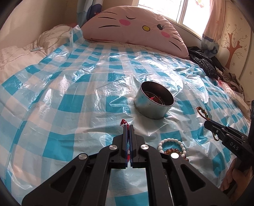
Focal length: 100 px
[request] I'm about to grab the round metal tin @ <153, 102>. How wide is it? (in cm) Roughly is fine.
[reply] 9 cm
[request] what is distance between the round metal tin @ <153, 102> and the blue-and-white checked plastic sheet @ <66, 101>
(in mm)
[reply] 200 mm
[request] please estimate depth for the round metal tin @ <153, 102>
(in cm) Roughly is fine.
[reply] 20 cm
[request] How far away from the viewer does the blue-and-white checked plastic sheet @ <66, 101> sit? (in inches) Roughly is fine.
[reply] 8 in
